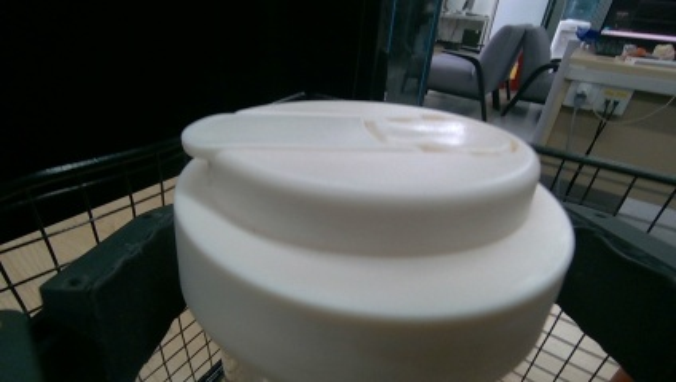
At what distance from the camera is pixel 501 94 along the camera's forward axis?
11.027ft

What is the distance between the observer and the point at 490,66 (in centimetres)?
287.8

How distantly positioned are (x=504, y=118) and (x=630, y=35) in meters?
1.677

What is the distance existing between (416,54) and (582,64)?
744mm

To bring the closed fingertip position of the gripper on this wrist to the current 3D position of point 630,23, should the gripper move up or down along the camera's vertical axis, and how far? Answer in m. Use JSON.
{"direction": "up", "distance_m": 0.642}

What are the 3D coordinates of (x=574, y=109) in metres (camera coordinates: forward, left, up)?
(1.159, -0.800, 0.276)

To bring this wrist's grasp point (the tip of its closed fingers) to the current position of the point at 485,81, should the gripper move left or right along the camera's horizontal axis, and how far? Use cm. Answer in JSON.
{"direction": "right", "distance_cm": 123.6}

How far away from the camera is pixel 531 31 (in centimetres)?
285.7

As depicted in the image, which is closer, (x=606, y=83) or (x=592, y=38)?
(x=606, y=83)

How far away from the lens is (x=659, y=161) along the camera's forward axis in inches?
43.29

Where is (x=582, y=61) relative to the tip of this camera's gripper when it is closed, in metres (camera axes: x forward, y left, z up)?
(1.003, -0.787, 0.427)

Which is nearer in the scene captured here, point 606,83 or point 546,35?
point 606,83

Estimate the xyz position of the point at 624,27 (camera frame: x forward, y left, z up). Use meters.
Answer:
(1.320, -1.099, 0.625)

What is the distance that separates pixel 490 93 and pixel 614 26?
188.2cm

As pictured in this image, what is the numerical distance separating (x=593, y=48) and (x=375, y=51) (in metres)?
0.846

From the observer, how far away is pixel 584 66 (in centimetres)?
110.5

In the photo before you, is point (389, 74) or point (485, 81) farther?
point (485, 81)

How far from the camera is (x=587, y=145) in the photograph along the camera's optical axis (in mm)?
1178

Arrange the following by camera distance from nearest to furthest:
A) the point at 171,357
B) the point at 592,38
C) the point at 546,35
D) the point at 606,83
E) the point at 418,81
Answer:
the point at 171,357 → the point at 606,83 → the point at 592,38 → the point at 418,81 → the point at 546,35

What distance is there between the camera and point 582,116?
1.157 meters

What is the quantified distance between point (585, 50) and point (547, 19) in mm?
2935

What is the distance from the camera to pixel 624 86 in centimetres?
107.3

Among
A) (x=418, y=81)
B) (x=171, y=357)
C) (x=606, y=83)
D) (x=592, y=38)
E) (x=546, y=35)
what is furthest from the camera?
(x=546, y=35)

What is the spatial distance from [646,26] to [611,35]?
0.100 meters

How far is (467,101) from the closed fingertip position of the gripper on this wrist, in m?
3.484

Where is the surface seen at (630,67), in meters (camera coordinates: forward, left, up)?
(1.061, -0.904, 0.380)

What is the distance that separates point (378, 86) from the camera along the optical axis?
1335 mm
